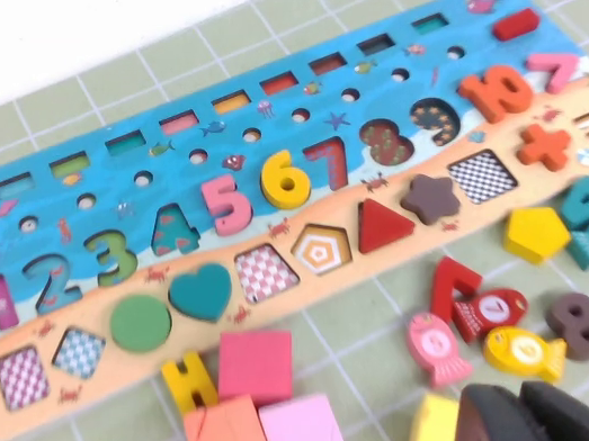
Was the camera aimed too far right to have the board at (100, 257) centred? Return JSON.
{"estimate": "yes"}
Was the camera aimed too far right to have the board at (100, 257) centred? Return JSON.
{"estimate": "yes"}
